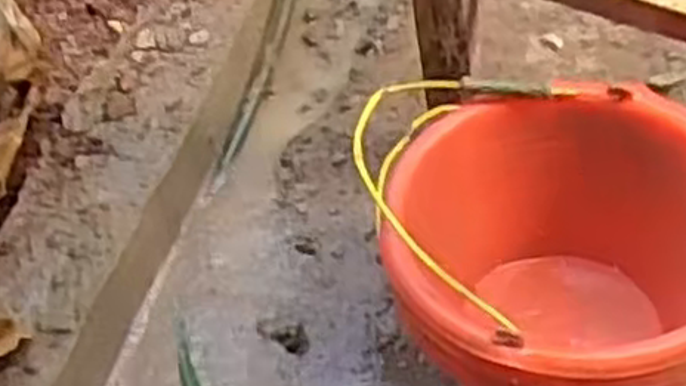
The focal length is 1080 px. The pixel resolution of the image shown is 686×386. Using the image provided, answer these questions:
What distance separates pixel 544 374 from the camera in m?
0.781

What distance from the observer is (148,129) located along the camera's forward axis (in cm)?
115.5

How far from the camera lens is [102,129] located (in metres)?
1.157

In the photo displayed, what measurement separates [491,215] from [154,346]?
0.373 meters

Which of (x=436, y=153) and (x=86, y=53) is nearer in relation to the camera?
(x=436, y=153)

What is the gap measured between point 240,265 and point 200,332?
92 mm

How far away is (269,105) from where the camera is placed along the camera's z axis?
129.9cm

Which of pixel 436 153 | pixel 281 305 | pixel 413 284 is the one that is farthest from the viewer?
pixel 281 305

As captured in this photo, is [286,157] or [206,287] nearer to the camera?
[206,287]

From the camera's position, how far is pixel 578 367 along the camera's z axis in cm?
78.0

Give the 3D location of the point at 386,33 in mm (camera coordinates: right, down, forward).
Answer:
(54, -197, 1345)

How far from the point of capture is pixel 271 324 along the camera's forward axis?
1110 mm

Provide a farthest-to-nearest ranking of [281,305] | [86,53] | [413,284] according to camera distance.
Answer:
[86,53]
[281,305]
[413,284]

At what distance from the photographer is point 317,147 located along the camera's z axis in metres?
1.225

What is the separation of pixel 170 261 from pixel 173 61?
0.235 metres

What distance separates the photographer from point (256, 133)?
4.203ft

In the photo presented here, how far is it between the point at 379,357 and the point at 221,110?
1.132 feet

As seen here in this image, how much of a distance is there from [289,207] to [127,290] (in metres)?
0.226

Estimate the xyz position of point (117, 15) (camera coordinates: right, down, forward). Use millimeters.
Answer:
(-272, -214, 1304)

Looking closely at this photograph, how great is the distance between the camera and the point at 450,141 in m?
0.944

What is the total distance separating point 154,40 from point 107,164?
199mm

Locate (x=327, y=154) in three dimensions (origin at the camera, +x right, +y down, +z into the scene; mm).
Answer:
(-18, -43, 1213)

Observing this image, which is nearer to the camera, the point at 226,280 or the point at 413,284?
the point at 413,284
